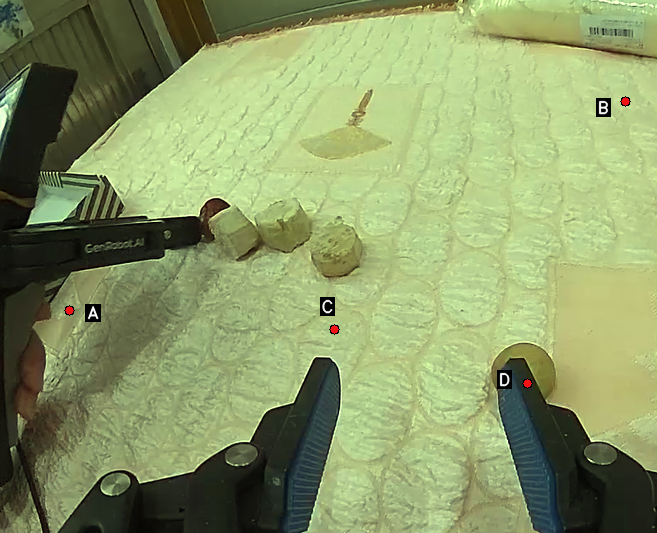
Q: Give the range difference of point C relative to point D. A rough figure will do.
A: roughly 4in
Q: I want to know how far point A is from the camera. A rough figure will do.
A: roughly 11in
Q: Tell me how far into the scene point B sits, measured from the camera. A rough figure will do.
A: roughly 10in
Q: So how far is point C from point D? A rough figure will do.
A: roughly 5in
